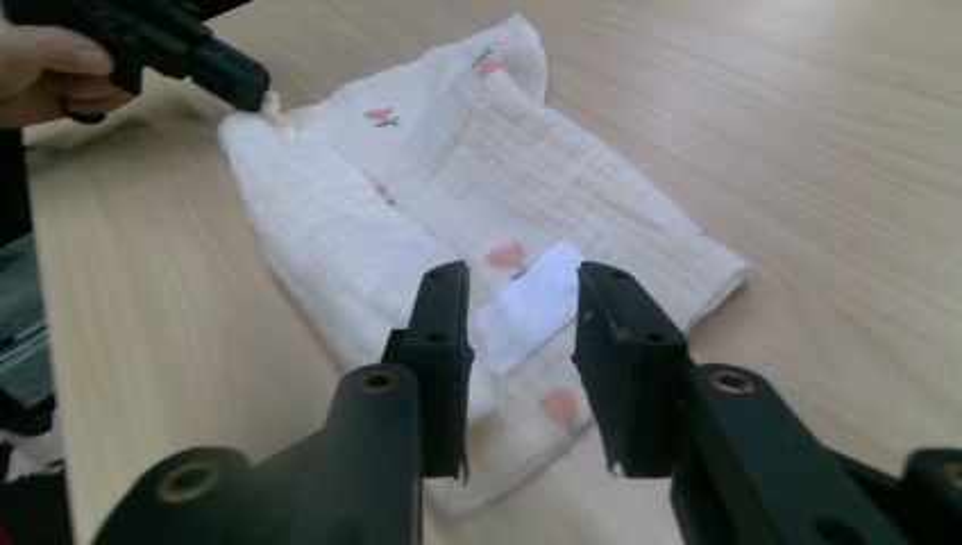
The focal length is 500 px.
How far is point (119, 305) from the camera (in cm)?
24.0
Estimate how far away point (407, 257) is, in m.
0.208
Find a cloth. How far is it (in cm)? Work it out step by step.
Position in the image: (429, 171)
Edges: (320, 336), (600, 143)
Size in pixels = sqrt((600 - 320)^2 + (336 - 143)^2) = 340 px
Real size ≈ 16.5 cm
Depth = focal length * real size / size in pixels = 500 * 16.5 / 340 = 24.3 cm
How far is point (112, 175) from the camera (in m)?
0.318
